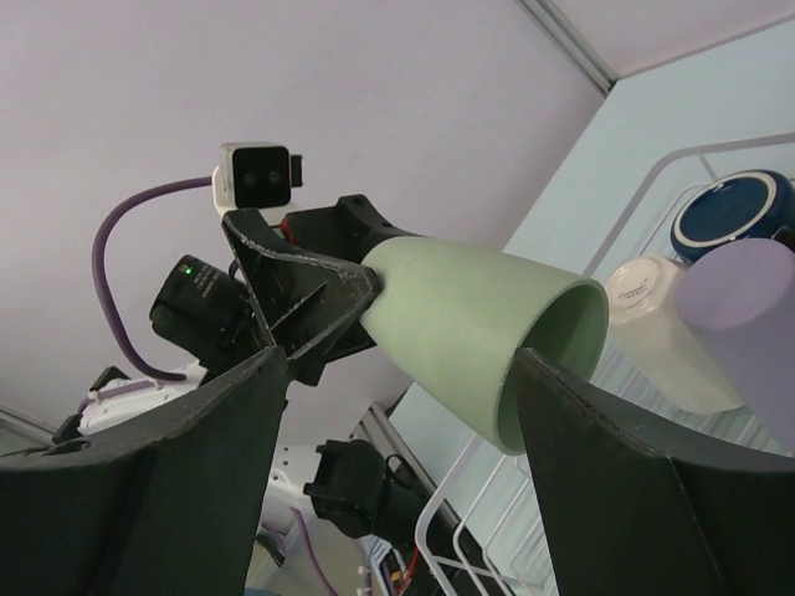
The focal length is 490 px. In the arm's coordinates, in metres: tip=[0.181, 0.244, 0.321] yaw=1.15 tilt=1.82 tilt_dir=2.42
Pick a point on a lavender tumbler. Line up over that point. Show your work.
Lavender tumbler: at (735, 297)
Spot straight below the gripper: below the picture
Error right in the picture ~ 0.086 m
Error up in the picture ~ 0.091 m
Picture right, in the arm's axes = (cos(yaw), sin(yaw)) = (cos(1.15), sin(1.15)) = (0.408, 0.913)
Picture up, in the arm's axes = (-sin(yaw), cos(yaw)) = (-0.913, 0.408)
Move = error right * picture right + error up * picture up = 0.086 * (0.408, 0.913) + 0.091 * (-0.913, 0.408) = (-0.048, 0.116) m
Target = tip + move = (0.181, 0.244) + (-0.048, 0.116) = (0.133, 0.360) m
Distance to move = sqrt((-0.048)**2 + 0.116**2) = 0.126 m
Lined up before the move (within 0.02 m)? 0.126 >= 0.02, so no
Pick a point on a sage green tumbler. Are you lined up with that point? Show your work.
Sage green tumbler: at (456, 307)
Spot straight below the gripper: below the picture
Error right in the picture ~ 0.009 m
Error up in the picture ~ 0.041 m
Picture right, in the arm's axes = (cos(yaw), sin(yaw)) = (cos(1.15), sin(1.15)) = (0.408, 0.913)
Picture up, in the arm's axes = (-sin(yaw), cos(yaw)) = (-0.913, 0.408)
Move = error right * picture right + error up * picture up = 0.009 * (0.408, 0.913) + 0.041 * (-0.913, 0.408) = (-0.034, 0.025) m
Target = tip + move = (0.181, 0.244) + (-0.034, 0.025) = (0.147, 0.269) m
Distance to move = sqrt((-0.034)**2 + 0.025**2) = 0.042 m
Lined up (within 0.02 m)? 0.042 >= 0.02, so no
